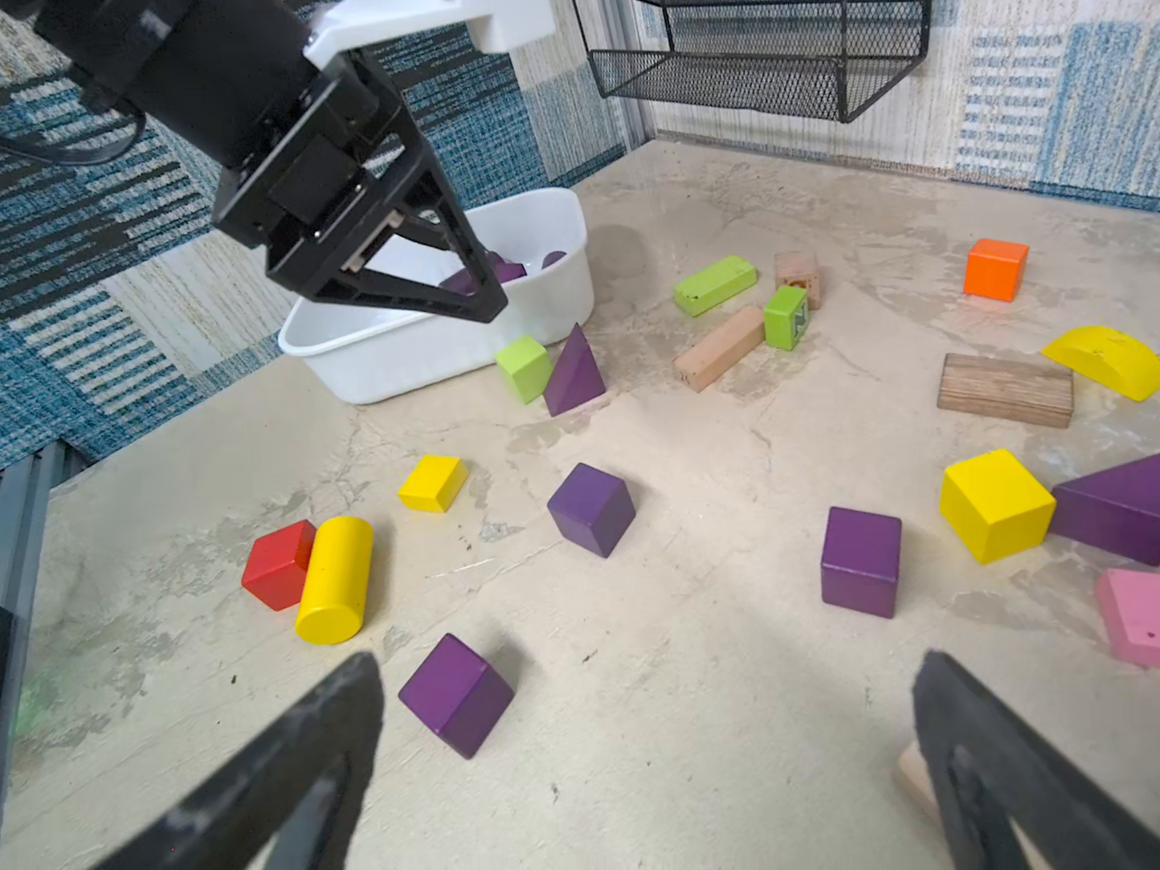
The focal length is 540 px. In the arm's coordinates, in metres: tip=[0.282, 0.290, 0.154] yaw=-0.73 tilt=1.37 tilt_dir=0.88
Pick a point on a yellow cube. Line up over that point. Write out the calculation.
Yellow cube: pixel (998, 506)
Going straight down, the gripper lands: below the picture
Offset right in the picture ≈ 0.123 m
Offset up in the picture ≈ 0.105 m
Picture right, in the arm's axes = (cos(yaw), sin(yaw)) = (cos(-0.73), sin(-0.73)) = (0.745, -0.667)
Picture up, in the arm's axes = (-sin(yaw), cos(yaw)) = (0.667, 0.745)
Move = offset right × picture right + offset up × picture up = 0.123 × (0.745, -0.667) + 0.105 × (0.667, 0.745) = (0.162, -0.004) m
Goal = tip + move = (0.282, 0.290) + (0.162, -0.004) = (0.444, 0.286) m
Distance to move = √(0.162² + (-0.004)²) = 0.162 m
Lined up to begin with (within 0.02 m)? 0.162 ≥ 0.02, so no
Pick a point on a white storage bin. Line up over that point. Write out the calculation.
White storage bin: pixel (377, 353)
Going straight down, the gripper lands: below the picture
Offset right in the picture ≈ -0.224 m
Offset up in the picture ≈ 0.279 m
Picture right, in the arm's axes = (cos(yaw), sin(yaw)) = (cos(-0.73), sin(-0.73)) = (0.745, -0.667)
Picture up, in the arm's axes = (-sin(yaw), cos(yaw)) = (0.667, 0.745)
Move = offset right × picture right + offset up × picture up = -0.224 × (0.745, -0.667) + 0.279 × (0.667, 0.745) = (0.019, 0.357) m
Goal = tip + move = (0.282, 0.290) + (0.019, 0.357) = (0.301, 0.647) m
Distance to move = √(0.019² + 0.357²) = 0.358 m
Lined up to begin with (within 0.02 m)? 0.358 ≥ 0.02, so no
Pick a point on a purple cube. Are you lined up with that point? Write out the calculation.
Purple cube: pixel (452, 694)
Going straight down, the gripper lands: below the picture
Offset right in the picture ≈ -0.108 m
Offset up in the picture ≈ 0.056 m
Picture right, in the arm's axes = (cos(yaw), sin(yaw)) = (cos(-0.73), sin(-0.73)) = (0.745, -0.667)
Picture up, in the arm's axes = (-sin(yaw), cos(yaw)) = (0.667, 0.745)
Move = offset right × picture right + offset up × picture up = -0.108 × (0.745, -0.667) + 0.056 × (0.667, 0.745) = (-0.043, 0.114) m
Goal = tip + move = (0.282, 0.290) + (-0.043, 0.114) = (0.239, 0.404) m
Distance to move = √((-0.043)² + 0.114²) = 0.122 m
Lined up (within 0.02 m)? 0.122 ≥ 0.02, so no
